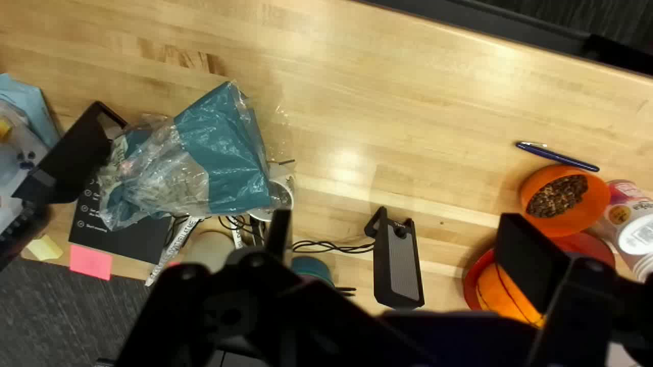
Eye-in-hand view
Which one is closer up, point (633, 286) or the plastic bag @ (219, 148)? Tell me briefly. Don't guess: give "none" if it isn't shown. It looks like point (633, 286) is nearer.
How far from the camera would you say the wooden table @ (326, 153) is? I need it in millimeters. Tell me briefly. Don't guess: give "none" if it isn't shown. Roughly 581 millimeters from the viewpoint.
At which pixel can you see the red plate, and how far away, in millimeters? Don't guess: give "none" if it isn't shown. (592, 246), 644 millimeters
